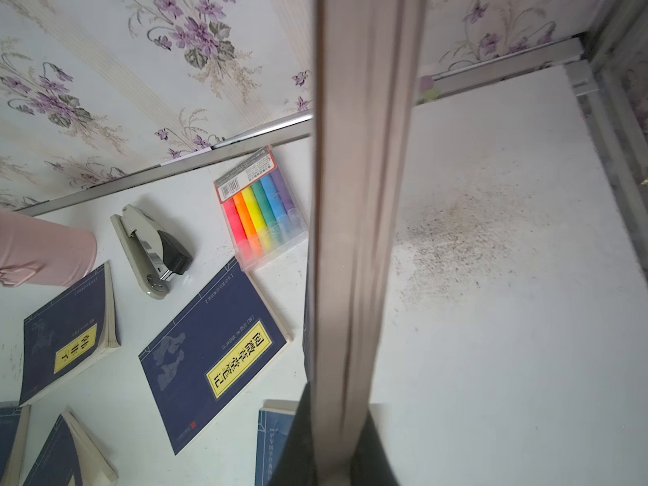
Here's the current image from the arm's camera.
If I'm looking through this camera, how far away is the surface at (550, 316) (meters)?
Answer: roughly 0.245 m
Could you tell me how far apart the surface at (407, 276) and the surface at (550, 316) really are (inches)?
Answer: roughly 5.0 in
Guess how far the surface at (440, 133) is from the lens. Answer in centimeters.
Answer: roughly 31.1 cm
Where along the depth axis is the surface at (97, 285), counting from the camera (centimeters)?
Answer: roughly 41.0 cm
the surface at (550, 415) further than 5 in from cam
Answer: yes
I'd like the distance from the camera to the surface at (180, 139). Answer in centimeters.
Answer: roughly 42.4 cm
